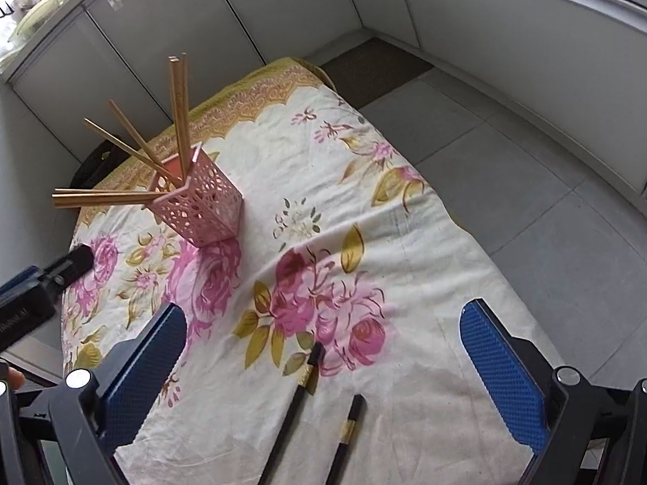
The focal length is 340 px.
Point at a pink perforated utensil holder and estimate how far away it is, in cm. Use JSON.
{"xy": [202, 210], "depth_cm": 37.1}
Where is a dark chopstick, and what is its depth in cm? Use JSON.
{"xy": [316, 348], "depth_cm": 27.7}
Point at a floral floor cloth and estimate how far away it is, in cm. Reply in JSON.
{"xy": [347, 253], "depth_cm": 32.9}
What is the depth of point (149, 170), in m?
0.61
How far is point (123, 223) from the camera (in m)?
0.54
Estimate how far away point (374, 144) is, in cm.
40.8
